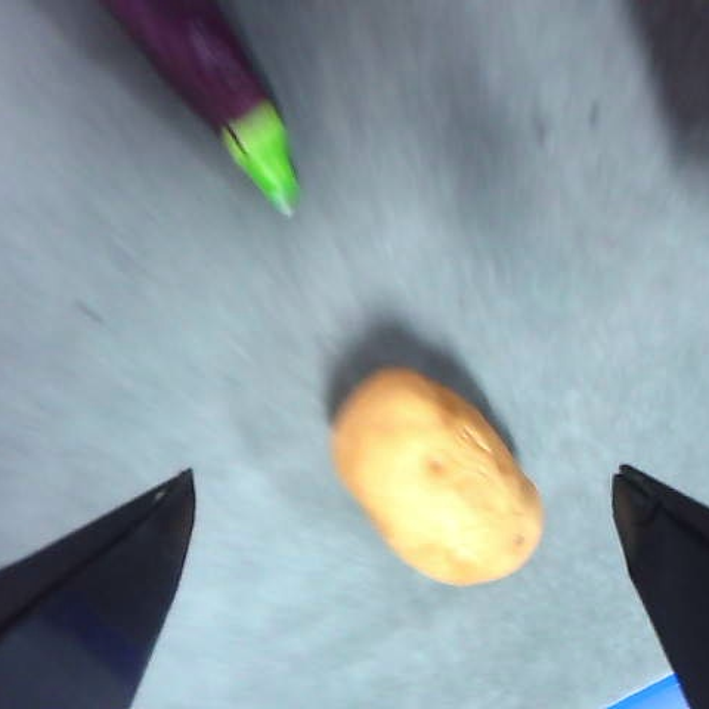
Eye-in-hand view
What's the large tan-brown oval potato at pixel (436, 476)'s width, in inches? 2.2 in.
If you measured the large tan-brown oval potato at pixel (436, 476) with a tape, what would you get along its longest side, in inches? 3.6 in.
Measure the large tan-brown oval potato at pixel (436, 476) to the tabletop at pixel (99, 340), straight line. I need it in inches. 5.5 in.
